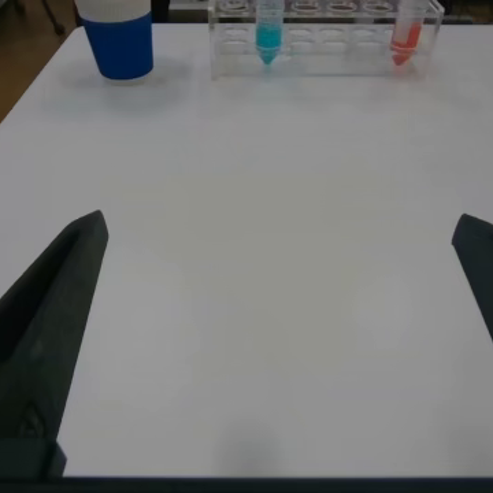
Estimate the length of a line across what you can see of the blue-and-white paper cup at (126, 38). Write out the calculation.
Actual size ≈ 6.1 cm
Edge pixels: (89, 40), (151, 38)
Apparent size = √((151 - 89)² + (40 - 38)²) = 62 px
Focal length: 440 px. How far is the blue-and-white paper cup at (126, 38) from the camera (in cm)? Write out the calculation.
Distance = focal length · actual size / apparent size = 440 · 6.1 / 62 = 43.3 cm
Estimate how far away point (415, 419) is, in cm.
22.7
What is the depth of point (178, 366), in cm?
24.7
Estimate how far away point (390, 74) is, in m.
0.497
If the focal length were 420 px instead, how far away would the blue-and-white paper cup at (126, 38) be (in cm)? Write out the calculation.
Distance = focal length · actual size / apparent size = 420 · 6.1 / 62 = 41.3 cm
